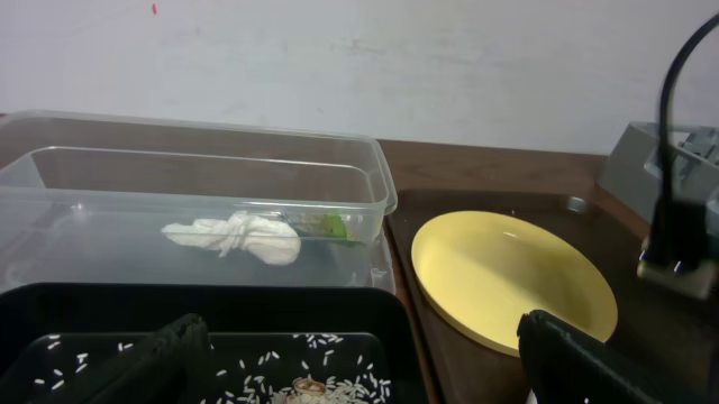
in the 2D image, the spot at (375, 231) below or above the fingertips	Above
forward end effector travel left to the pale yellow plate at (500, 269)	9.0 inches
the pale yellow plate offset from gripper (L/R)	Right: 5.5 inches
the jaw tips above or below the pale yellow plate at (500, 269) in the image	Below
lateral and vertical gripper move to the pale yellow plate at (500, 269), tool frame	Right: 5.5 inches, down: 5.9 inches
